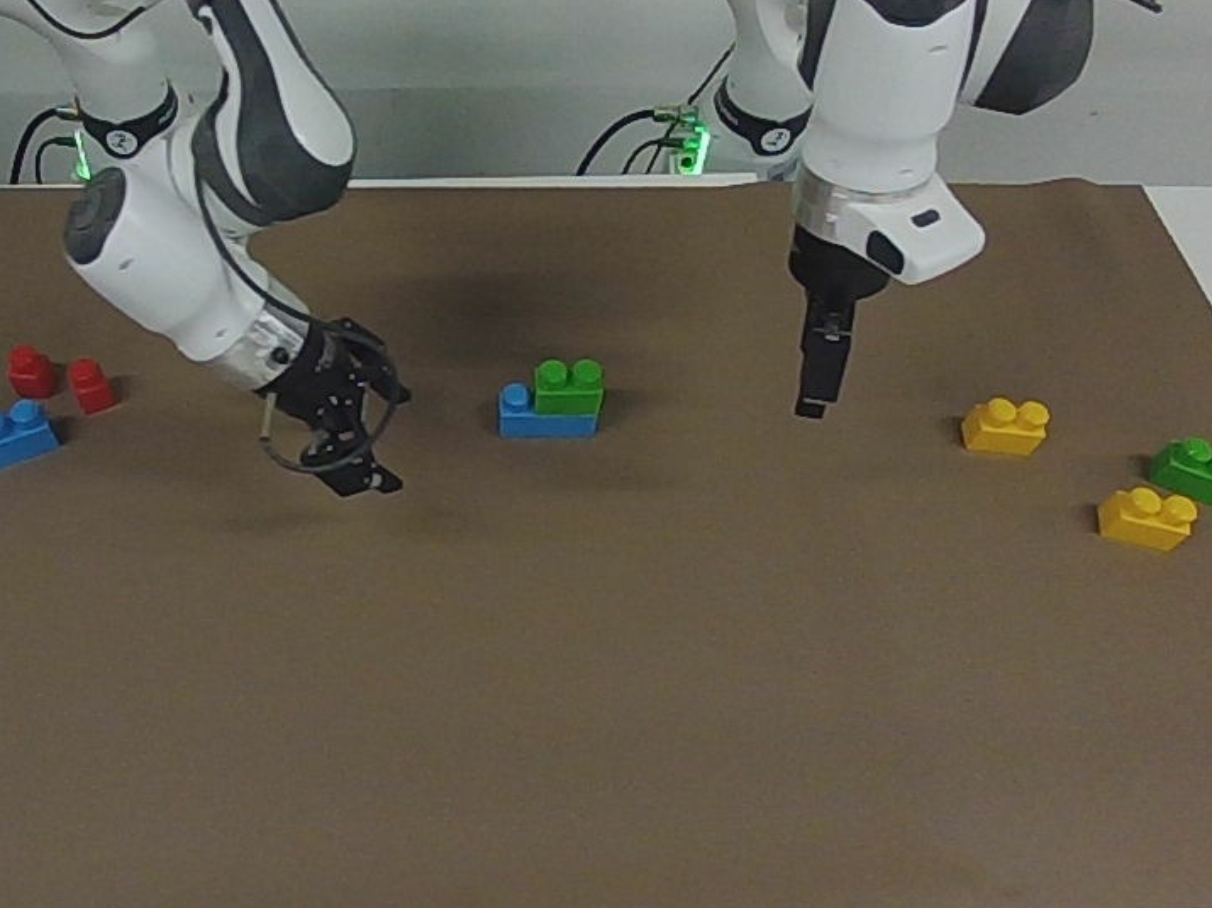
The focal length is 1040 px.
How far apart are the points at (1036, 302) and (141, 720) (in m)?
1.021
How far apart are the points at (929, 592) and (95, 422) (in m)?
0.812
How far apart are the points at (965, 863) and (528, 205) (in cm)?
78.6
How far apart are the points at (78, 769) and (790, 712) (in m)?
0.593
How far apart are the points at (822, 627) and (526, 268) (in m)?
0.492
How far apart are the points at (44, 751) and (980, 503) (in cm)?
87.6
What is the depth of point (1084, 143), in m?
2.090
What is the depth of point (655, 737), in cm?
87.2
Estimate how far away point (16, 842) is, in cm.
81.3
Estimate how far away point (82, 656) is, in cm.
90.1
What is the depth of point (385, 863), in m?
0.809
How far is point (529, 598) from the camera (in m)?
0.942
